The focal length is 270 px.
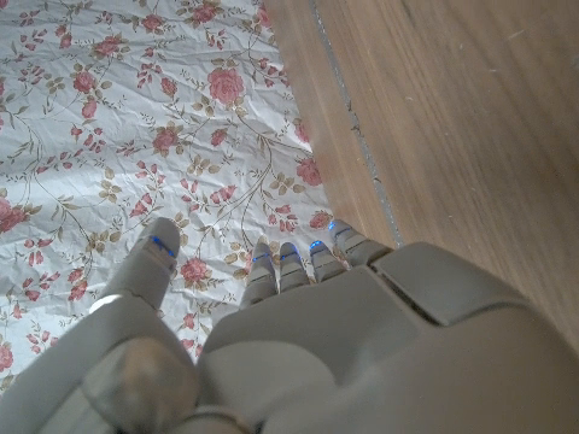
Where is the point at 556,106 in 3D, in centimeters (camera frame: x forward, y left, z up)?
(10.9, -10.4, 3.9)

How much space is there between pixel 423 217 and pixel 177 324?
42.7 centimetres

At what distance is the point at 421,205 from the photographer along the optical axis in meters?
0.221

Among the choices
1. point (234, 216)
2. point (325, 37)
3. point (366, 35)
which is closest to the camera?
point (366, 35)

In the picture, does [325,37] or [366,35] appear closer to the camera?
[366,35]

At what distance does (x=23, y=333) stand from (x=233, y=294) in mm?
391

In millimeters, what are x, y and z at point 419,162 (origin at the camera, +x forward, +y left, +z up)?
(210, -99, 38)

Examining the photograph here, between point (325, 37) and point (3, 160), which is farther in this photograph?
point (3, 160)

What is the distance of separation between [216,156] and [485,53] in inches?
19.70

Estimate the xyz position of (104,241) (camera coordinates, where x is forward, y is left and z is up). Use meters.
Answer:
(0.523, 0.366, -0.045)

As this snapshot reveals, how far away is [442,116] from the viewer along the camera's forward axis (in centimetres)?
17.2

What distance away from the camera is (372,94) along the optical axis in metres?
0.250

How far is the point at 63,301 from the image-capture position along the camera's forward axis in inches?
19.12

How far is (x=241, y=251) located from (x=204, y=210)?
11.1 centimetres

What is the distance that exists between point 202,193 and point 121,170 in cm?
18.2

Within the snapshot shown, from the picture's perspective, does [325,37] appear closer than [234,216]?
Yes

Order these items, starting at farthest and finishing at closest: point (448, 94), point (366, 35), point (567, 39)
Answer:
point (366, 35)
point (448, 94)
point (567, 39)

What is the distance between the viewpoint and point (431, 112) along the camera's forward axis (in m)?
0.180

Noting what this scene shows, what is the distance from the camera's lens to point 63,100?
601 millimetres

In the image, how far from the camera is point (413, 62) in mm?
184

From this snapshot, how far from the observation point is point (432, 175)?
0.197 meters

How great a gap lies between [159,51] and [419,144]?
654 millimetres

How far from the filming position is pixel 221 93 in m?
0.606
